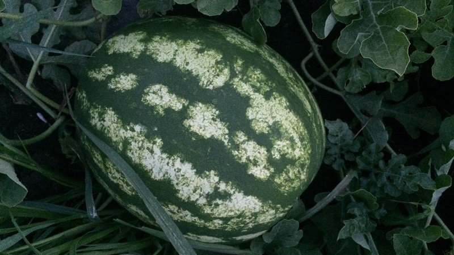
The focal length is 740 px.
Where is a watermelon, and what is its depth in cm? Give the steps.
Position in the image: (201, 125)
Edges: (91, 59), (305, 188)
Apparent size = √((305 - 91)² + (188 - 59)²) = 250 px
Physical size ≈ 29.1 cm
Depth = focal length × physical size / apparent size = 740 × 29.1 / 250 = 86.1 cm
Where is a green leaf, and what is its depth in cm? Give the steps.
Position in the image: (381, 36)
Edges: (344, 28), (409, 42)
Apparent size = √((409 - 344)² + (42 - 28)²) = 66 px
Physical size ≈ 7.9 cm
Depth = focal length × physical size / apparent size = 740 × 7.9 / 66 = 88.6 cm
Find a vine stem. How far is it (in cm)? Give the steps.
Position in the image: (330, 195)
Edges: (299, 222), (356, 171)
Apparent size = √((356 - 299)² + (222 - 171)²) = 76 px
Physical size ≈ 10.1 cm
Depth = focal length × physical size / apparent size = 740 × 10.1 / 76 = 98.3 cm
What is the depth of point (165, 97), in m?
0.846
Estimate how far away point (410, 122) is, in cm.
103.1
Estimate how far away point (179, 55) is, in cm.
86.1
